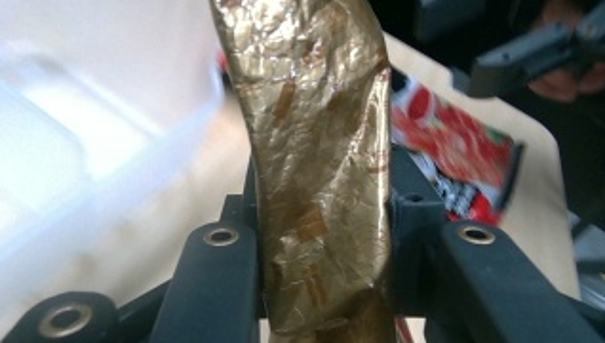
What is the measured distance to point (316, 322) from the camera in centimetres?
8.2

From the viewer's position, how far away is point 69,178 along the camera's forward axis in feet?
0.65

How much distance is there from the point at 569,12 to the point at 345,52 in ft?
0.63

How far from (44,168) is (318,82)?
0.570 feet

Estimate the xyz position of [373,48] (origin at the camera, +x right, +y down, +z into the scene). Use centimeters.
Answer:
(1.5, -2.5, 8.5)

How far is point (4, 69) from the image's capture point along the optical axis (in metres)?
0.23

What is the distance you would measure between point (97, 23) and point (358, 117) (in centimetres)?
20.0

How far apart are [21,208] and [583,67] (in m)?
0.26

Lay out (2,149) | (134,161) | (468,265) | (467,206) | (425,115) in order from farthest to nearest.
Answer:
(425,115) → (467,206) → (2,149) → (134,161) → (468,265)

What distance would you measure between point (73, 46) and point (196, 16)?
0.312 feet

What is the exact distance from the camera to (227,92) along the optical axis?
0.29 metres

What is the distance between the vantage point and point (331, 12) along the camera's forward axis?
0.09 m

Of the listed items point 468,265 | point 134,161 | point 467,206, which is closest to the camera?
point 468,265

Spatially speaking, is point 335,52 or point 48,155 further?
point 48,155

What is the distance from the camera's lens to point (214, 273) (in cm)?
6.6

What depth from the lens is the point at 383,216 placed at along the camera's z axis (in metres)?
0.08

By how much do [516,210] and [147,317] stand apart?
32.4 cm

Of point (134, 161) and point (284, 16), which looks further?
point (134, 161)

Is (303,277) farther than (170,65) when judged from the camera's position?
No

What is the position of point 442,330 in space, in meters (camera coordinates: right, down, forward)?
(0.025, 0.029, 0.074)

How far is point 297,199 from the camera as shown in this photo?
8.3 centimetres

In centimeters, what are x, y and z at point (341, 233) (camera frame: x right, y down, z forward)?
(0.8, 1.2, 8.2)

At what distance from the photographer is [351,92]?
8.4 cm
